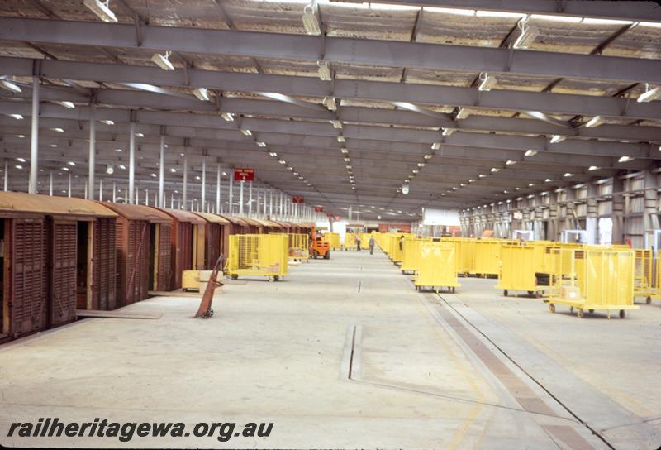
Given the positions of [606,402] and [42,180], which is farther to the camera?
[42,180]

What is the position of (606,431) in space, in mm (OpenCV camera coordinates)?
(2900, 2163, 7145)

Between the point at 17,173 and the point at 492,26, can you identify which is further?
the point at 17,173

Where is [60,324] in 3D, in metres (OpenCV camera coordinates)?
(-5.49, 2.03, 13.85)

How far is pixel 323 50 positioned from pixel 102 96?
10.6m

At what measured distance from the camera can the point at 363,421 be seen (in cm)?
707

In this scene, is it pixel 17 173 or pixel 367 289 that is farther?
pixel 17 173

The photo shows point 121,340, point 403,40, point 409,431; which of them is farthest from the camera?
point 403,40

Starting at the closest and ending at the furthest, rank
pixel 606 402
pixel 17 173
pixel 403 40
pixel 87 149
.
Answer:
1. pixel 606 402
2. pixel 403 40
3. pixel 87 149
4. pixel 17 173

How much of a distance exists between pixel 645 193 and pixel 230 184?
2244 cm

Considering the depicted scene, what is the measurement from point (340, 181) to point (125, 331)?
122ft

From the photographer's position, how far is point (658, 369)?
1067 cm

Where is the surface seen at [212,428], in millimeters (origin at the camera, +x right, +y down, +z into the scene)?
(-1149, 1987, 6645)

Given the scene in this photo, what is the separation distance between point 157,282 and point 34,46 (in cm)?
743

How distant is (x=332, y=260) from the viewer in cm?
5159

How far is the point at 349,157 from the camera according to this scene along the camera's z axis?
3488 cm

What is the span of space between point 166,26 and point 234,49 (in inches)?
62.5

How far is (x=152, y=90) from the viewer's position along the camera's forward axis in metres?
20.0

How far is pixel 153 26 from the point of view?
14914mm

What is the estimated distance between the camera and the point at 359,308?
1867 cm

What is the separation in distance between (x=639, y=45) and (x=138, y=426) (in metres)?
13.5

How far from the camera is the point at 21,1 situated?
47.0 feet

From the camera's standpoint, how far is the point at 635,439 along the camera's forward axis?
270 inches
